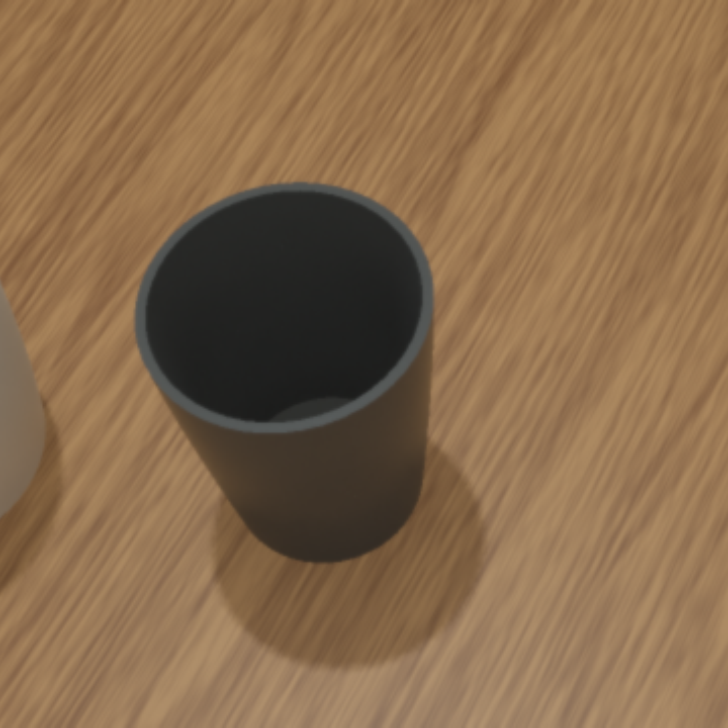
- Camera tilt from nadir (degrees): 33
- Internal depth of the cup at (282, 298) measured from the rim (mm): 99
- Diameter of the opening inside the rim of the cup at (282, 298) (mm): 77
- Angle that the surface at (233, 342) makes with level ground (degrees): 84
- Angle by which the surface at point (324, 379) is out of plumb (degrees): 7
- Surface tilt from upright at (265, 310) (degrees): 6
